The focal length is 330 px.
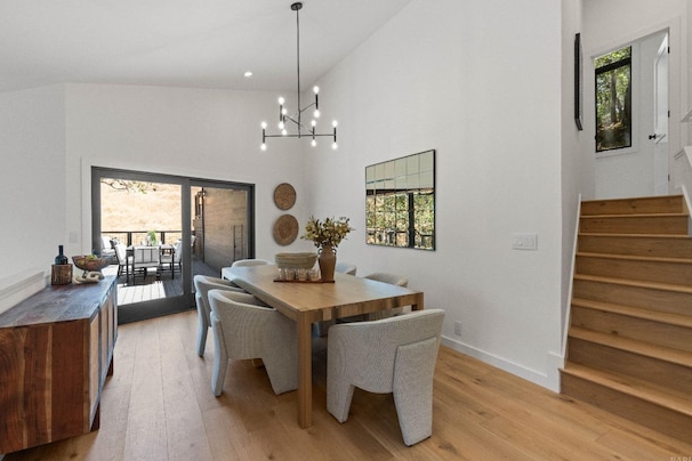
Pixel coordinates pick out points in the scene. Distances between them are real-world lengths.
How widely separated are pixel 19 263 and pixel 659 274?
610cm

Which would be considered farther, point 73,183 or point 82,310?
point 73,183

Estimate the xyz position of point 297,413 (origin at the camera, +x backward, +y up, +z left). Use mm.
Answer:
(-2157, -1216, 321)

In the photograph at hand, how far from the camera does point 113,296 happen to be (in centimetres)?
277

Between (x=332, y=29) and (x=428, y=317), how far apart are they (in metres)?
3.71

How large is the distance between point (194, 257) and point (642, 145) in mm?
6730

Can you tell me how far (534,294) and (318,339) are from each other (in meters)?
2.25

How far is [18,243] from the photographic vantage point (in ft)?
11.7

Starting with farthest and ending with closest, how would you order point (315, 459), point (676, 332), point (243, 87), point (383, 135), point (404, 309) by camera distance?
point (243, 87), point (383, 135), point (404, 309), point (676, 332), point (315, 459)

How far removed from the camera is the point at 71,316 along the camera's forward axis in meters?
1.71

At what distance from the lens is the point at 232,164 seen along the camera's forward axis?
5.22 m

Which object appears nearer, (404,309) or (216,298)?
(216,298)

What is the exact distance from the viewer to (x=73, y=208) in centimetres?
376

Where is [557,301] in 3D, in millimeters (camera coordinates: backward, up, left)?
(-2492, -544, -1609)

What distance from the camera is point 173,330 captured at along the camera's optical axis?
3925 mm

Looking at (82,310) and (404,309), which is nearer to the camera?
(82,310)

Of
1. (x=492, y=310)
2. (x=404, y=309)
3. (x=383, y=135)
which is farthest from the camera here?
(x=383, y=135)

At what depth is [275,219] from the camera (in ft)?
18.8

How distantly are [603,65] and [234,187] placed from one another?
614 centimetres

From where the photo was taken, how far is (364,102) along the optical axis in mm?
4527

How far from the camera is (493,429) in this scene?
199 centimetres

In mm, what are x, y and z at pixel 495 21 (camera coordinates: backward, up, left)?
(-2889, 1821, -1297)

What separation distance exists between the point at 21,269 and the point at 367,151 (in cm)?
422
